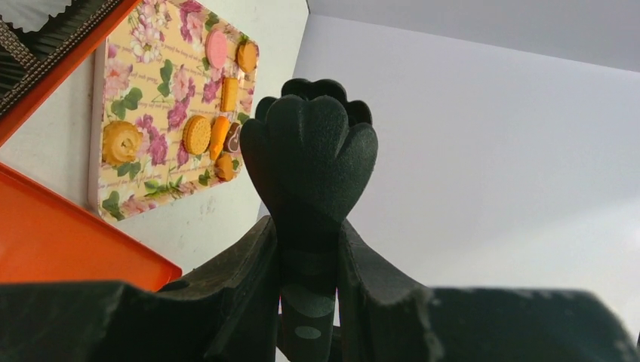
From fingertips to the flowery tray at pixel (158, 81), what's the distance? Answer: Around 0.258 m, I'd say.
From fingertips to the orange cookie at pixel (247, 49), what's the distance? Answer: Around 0.397 m, I'd say.
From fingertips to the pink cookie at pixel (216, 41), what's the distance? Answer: Around 0.336 m, I'd say.
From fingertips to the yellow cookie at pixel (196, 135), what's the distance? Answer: Around 0.290 m, I'd say.
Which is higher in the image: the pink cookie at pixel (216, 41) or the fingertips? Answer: In the image, the pink cookie at pixel (216, 41) appears higher than the fingertips.
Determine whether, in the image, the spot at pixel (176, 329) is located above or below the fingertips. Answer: In the image, the spot at pixel (176, 329) is below the fingertips.
